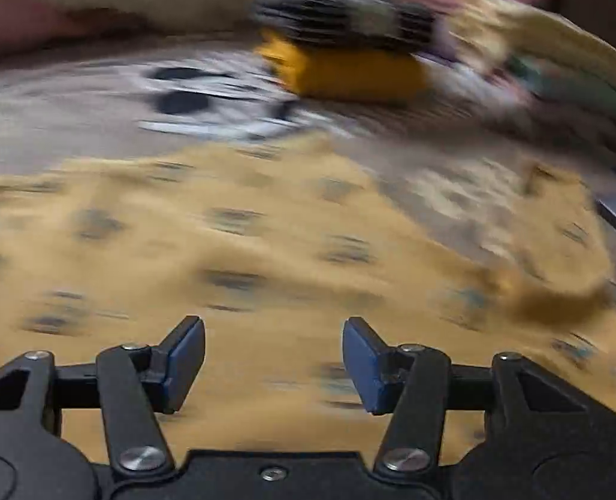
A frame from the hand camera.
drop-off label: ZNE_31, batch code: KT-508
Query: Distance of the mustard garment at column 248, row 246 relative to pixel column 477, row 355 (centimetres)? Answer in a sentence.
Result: Pixel column 477, row 355 and the mustard garment at column 248, row 246 are 13.9 centimeters apart.
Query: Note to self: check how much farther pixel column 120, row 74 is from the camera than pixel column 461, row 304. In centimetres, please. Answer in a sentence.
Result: How much farther pixel column 120, row 74 is than pixel column 461, row 304 from the camera: 22.4 centimeters.
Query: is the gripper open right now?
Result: yes, its two fingers are apart with a gap between them.
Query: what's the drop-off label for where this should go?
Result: the drop-off label is ZNE_31.
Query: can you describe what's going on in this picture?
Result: a black two-fingered gripper is held open over a yellow piece of clothing with a small dark pattern, spread out on a greyish fabric surface. behind it there are some folded fabrics, including a bright yellow-orange one with something dark on top. the shot is pretty blurry, as if the camera was moving.
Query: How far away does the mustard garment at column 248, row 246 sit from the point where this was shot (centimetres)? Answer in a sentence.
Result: The mustard garment at column 248, row 246 sits 25.2 centimeters from the camera.
